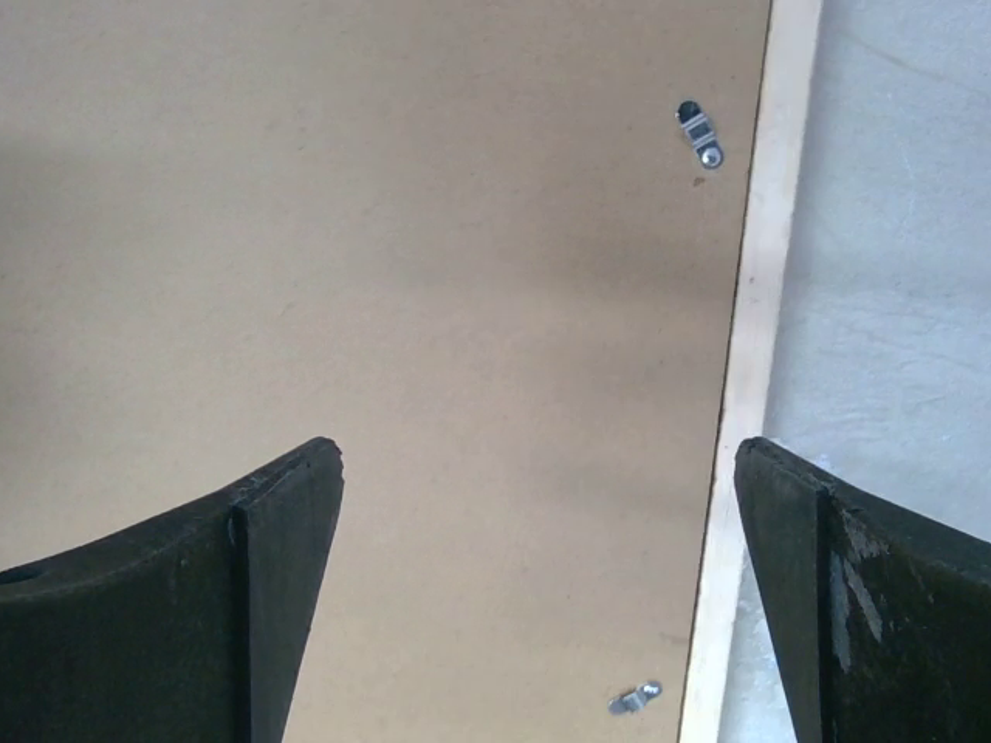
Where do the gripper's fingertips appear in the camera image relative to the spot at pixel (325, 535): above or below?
Above.
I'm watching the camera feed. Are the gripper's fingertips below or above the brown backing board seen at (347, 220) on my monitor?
Below.
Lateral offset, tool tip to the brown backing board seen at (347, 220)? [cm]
Left by 7.0 cm.
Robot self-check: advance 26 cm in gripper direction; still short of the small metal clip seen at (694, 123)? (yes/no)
No.
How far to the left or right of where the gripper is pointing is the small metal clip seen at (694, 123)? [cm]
Right by 5.2 cm.
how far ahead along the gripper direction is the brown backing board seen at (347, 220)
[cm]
Around 11.7 cm.
